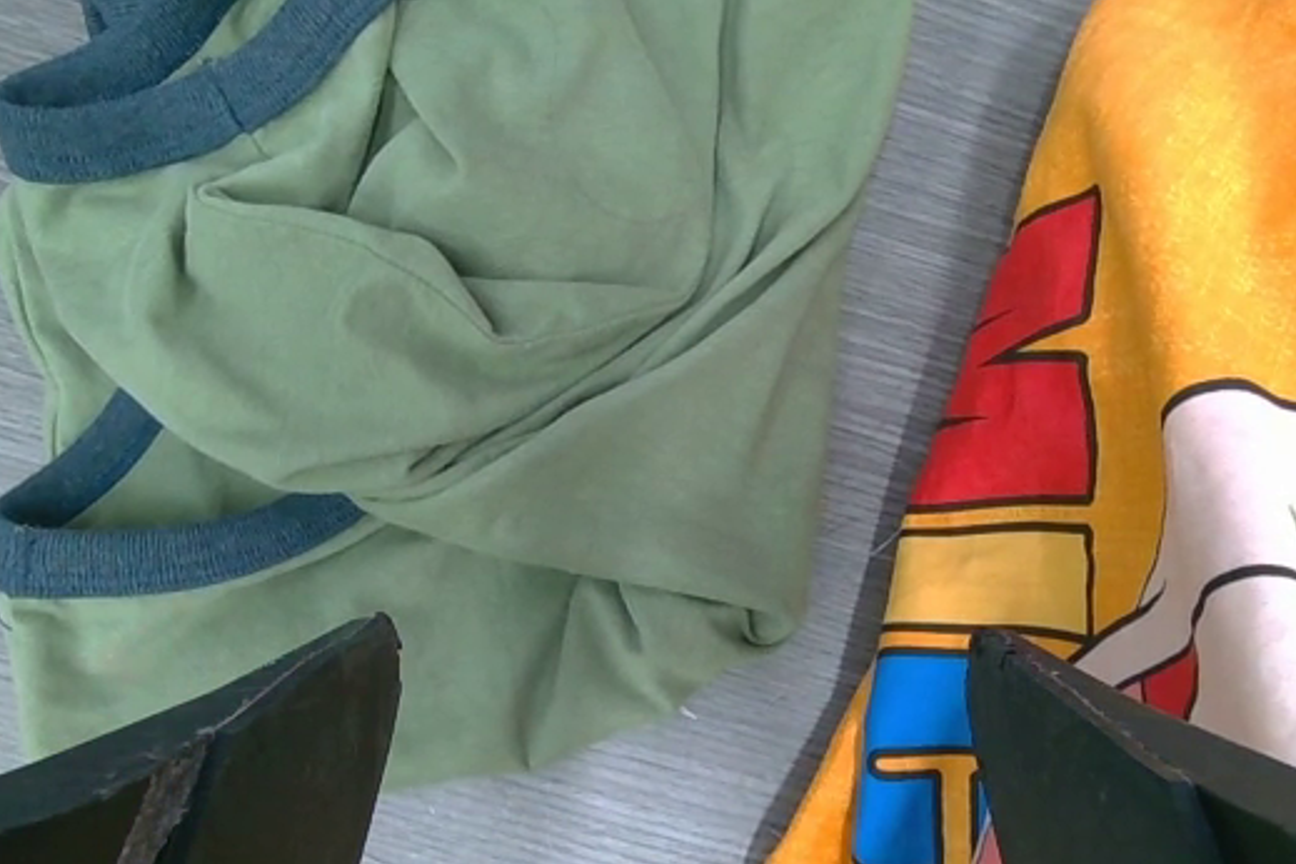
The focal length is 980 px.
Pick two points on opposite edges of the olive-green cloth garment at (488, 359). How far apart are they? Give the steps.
Physical span ≈ 21.0 cm
Opposite edges: (38, 359), (832, 359)
Span in the image = 832 - 38 = 794 px
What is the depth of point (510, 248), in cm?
22.4
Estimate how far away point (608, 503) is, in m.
0.24
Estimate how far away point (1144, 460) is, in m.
0.20
